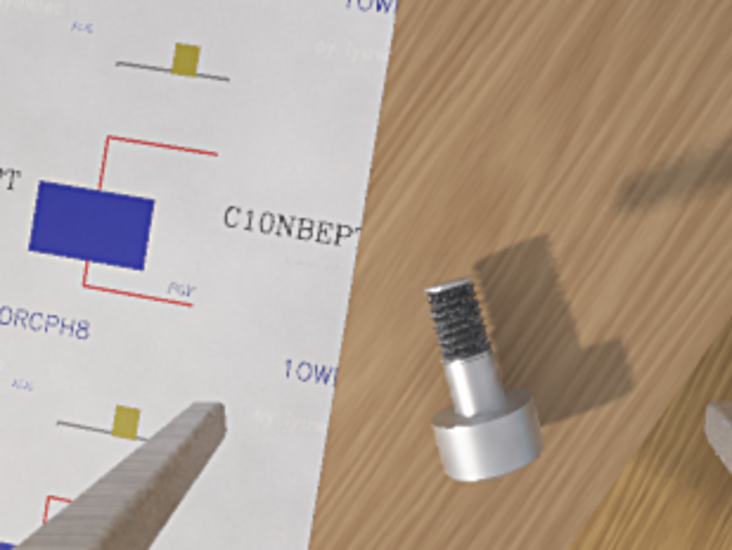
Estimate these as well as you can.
The distance from the camera to the bolt seen at x=482, y=413 is 167 millimetres.
The distance from the camera to the spot at x=254, y=100 is 198 millimetres.
The distance from the camera to the spot at x=716, y=79 is 164 millimetres.
